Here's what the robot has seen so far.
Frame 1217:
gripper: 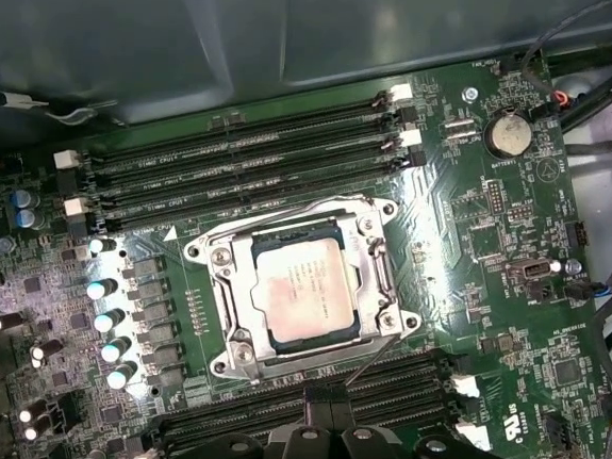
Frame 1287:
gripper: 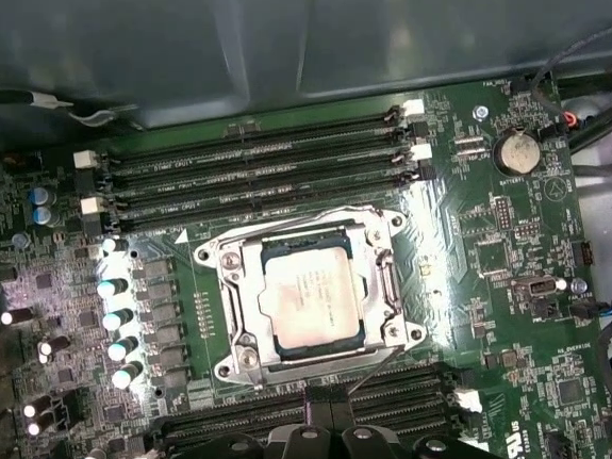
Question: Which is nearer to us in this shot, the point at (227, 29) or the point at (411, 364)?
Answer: the point at (227, 29)

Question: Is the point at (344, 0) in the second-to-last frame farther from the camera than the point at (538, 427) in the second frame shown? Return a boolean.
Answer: false

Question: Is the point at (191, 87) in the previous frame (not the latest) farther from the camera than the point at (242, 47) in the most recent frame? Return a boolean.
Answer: true

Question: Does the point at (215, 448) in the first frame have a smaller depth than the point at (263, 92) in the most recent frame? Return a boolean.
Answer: true

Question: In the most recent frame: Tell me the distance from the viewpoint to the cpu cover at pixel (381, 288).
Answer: about 20.0 centimeters

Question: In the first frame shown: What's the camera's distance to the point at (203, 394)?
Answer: about 19.6 centimeters

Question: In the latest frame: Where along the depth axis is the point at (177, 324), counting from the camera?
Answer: about 19.3 centimeters

